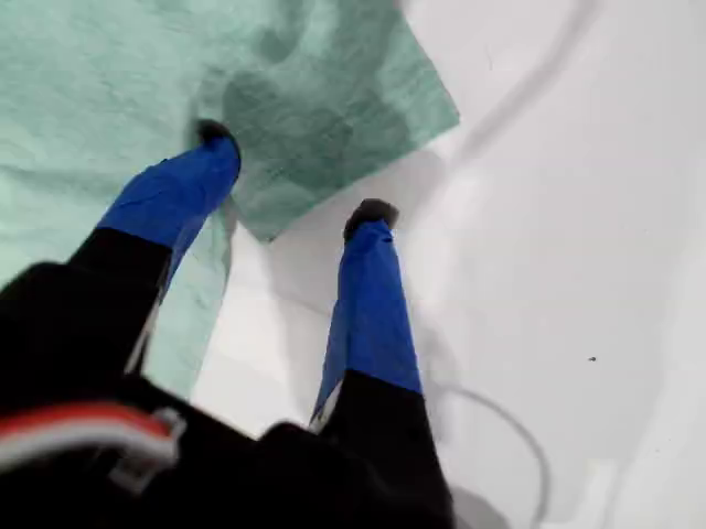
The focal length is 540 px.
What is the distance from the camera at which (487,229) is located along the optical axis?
23.8 centimetres

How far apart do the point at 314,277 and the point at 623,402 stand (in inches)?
6.25

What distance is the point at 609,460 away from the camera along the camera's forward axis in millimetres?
270

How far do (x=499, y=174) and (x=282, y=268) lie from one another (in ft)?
0.390

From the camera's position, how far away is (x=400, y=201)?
0.800 feet

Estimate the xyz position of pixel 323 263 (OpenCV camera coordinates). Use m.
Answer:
(-0.013, 0.000, 0.273)

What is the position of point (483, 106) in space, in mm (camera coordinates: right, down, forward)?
(54, -63, 217)

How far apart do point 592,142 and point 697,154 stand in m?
0.037

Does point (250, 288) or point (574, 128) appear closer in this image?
point (574, 128)

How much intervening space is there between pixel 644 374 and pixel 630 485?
0.067 meters

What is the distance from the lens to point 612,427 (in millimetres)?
261

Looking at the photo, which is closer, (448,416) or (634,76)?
(634,76)

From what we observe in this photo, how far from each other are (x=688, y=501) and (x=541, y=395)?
0.091 m

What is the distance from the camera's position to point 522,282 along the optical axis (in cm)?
24.4

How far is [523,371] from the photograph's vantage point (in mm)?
262

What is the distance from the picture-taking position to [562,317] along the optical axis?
0.245 meters

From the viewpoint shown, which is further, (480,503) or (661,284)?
(480,503)

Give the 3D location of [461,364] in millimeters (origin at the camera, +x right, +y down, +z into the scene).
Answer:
(57, 50, 274)

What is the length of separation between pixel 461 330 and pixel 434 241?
4.8cm

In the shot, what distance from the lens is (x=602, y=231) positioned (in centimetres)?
22.5

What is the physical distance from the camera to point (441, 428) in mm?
291
